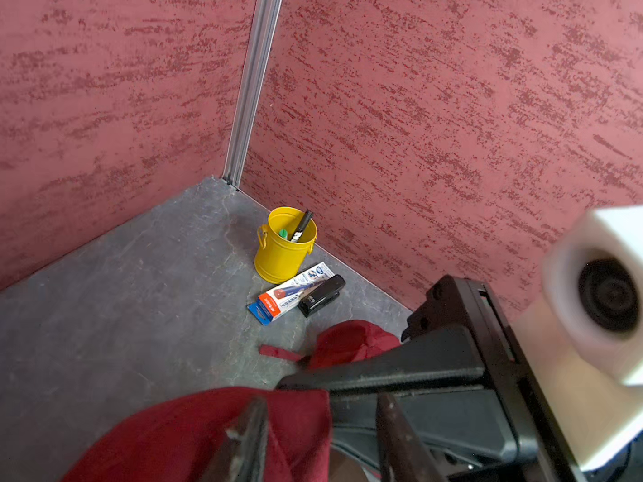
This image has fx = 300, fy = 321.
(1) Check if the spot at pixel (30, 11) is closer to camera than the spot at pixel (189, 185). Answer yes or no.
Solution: Yes
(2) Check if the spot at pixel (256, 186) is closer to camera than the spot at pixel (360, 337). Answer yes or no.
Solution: No
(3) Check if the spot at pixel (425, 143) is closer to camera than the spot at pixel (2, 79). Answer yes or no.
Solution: No
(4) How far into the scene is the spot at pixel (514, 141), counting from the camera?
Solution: 20.4 inches
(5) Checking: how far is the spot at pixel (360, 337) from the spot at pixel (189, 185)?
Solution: 19.4 inches
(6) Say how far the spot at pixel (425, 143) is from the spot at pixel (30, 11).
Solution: 22.1 inches
